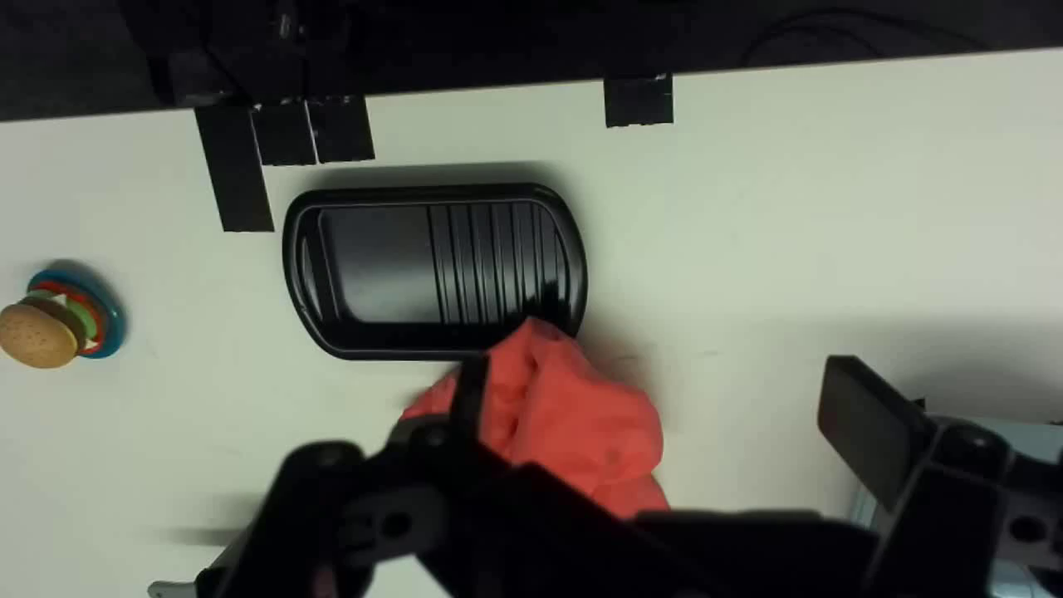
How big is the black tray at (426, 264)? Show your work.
Real size: about 25.7 cm
Edges: (285, 278), (585, 268)
Size in the image = sqrt((585 - 285)^2 + (278 - 268)^2) = 300 px
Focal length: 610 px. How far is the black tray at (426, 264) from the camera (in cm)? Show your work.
Distance from the camera = focal length * real size / size in the image = 610 * 25.7 / 300 = 52.3 cm
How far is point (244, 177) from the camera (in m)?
0.526
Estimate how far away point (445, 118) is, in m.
0.481
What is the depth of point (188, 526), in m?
0.705
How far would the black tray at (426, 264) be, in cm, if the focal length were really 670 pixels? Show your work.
Distance from the camera = focal length * real size / size in the image = 670 * 25.7 / 300 = 57.4 cm
